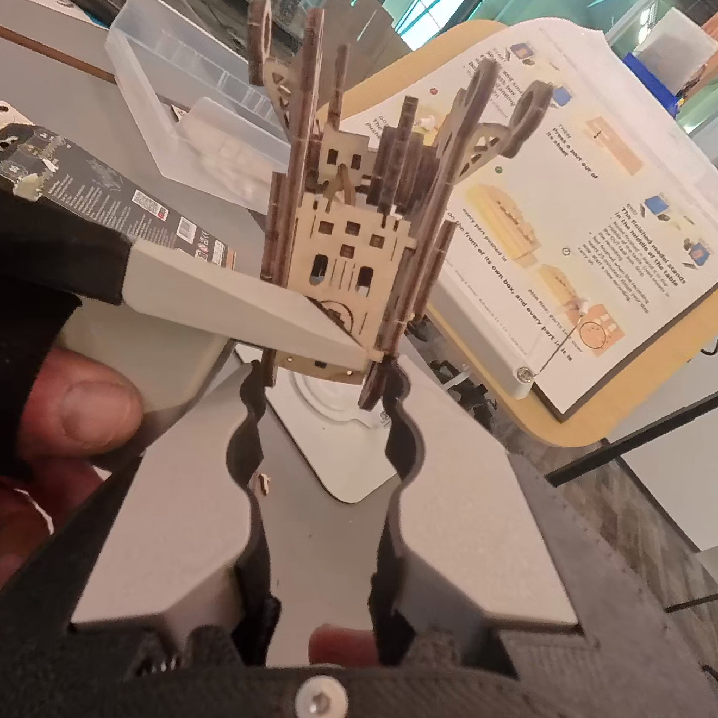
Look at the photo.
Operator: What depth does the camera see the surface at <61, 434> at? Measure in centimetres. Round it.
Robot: 9 cm
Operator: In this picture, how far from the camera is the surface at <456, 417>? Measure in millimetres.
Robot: 105 mm
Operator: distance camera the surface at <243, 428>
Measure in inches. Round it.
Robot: 4 in
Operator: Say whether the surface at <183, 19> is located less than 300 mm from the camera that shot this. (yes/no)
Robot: no
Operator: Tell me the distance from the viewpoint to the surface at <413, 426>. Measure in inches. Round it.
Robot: 4 in
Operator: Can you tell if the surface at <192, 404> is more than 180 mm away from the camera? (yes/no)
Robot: no
